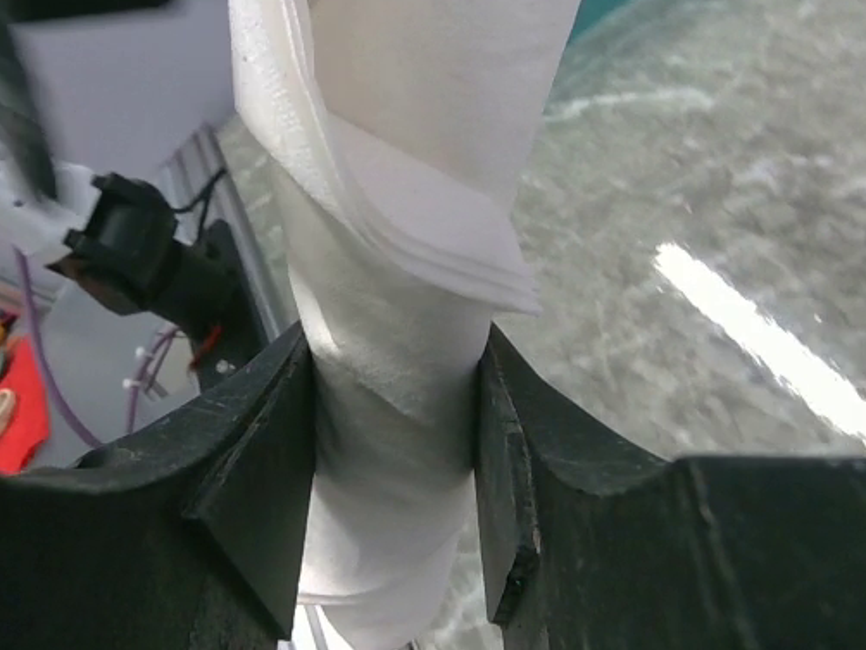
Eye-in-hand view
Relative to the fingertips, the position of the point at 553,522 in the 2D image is lower.
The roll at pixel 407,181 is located 5.5cm from the end effector's fingertips.
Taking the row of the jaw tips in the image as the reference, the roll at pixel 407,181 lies above it.
